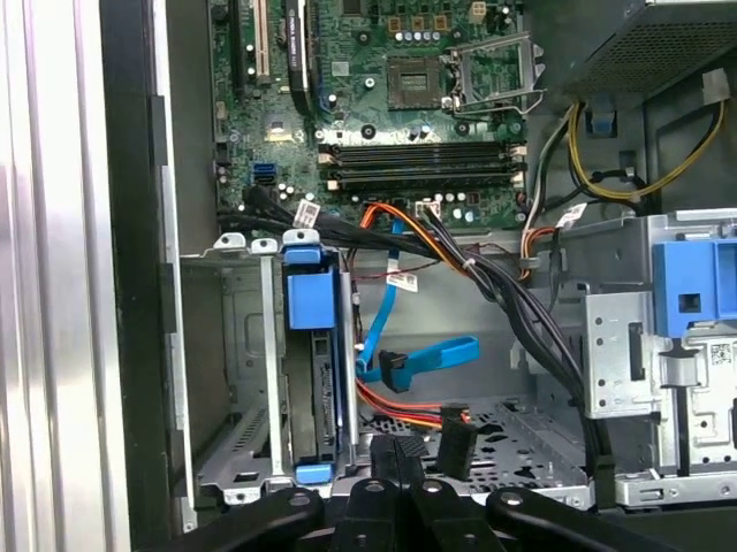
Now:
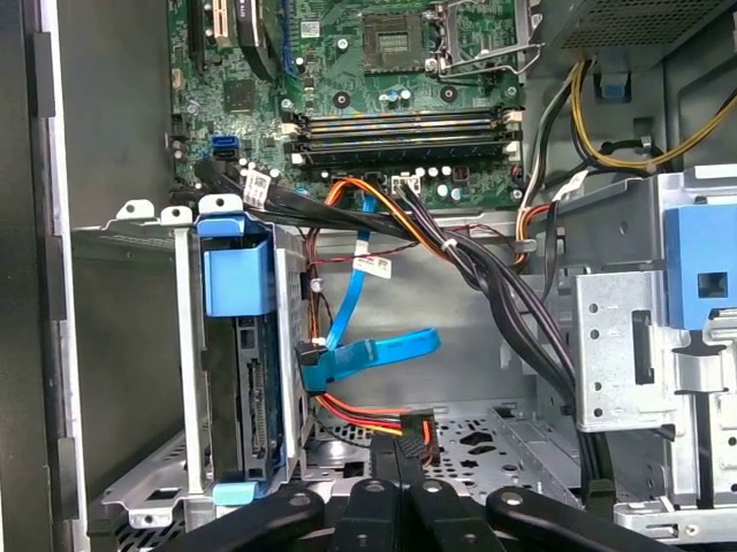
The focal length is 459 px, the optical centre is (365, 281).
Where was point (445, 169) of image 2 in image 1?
[460, 195]
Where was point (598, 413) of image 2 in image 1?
[602, 403]
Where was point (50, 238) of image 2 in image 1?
[163, 265]
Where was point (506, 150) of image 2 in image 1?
[513, 179]
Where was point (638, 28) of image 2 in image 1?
[625, 80]
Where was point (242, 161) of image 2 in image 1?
[281, 186]
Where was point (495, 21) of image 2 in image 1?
[502, 65]
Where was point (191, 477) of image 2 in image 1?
[274, 462]
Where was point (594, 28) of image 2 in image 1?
[590, 80]
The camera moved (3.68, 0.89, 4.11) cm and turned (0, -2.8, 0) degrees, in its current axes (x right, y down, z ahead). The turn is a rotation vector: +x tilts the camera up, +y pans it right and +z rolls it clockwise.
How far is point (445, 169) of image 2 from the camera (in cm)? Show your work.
In image 1: (460, 195)
Lens distortion: small
Corrected for the turn = (460, 195) rotated by (0, 2.8, 0) degrees = (484, 194)
Disparity in x = 484 - 445 = 39 px
Pixels from centre = 484 - 365 = 119 px
Depth = (focal length × move right - pixels from centre × move ahead) / disparity = (459 × 3.68 - 119 × 4.11) / 39 = (1689.12 - 489.09) / 39 = 1200.03 / 39 = 30.8 cm
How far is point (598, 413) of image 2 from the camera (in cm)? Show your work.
In image 1: (602, 403)
Lens distortion: small
Corrected for the turn = (602, 403) rotated by (0, 2.8, 0) degrees = (631, 406)
Disparity in x = 631 - 598 = 33 px
Pixels from centre = 631 - 365 = 266 px
Depth = (focal length × move right - pixels from centre × move ahead) / disparity = (459 × 3.68 - 266 × 4.11) / 33 = (1689.12 - 1093.26) / 33 = 595.86 / 33 = 18.1 cm
